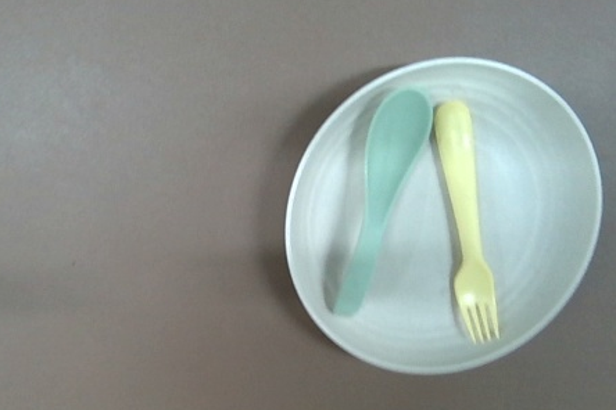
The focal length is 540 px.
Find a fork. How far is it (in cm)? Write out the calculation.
Position in the image: (473, 281)
Opposite edges: (451, 102), (481, 341)
Size in the image = √((481 - 451)² + (341 - 102)²) = 241 px
True size ≈ 16.2 cm
Distance = focal length · true size / size in the image = 540 · 16.2 / 241 = 36.3 cm
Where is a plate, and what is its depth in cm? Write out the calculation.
Position in the image: (534, 157)
Opposite edges: (286, 215), (600, 215)
Size in the image = 600 - 286 = 314 px
True size ≈ 19.9 cm
Distance = focal length · true size / size in the image = 540 · 19.9 / 314 = 34.2 cm
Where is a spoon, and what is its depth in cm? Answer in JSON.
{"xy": [403, 119], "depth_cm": 32.4}
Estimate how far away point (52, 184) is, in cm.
34.4
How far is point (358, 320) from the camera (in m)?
0.369
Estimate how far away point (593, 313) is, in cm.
37.9
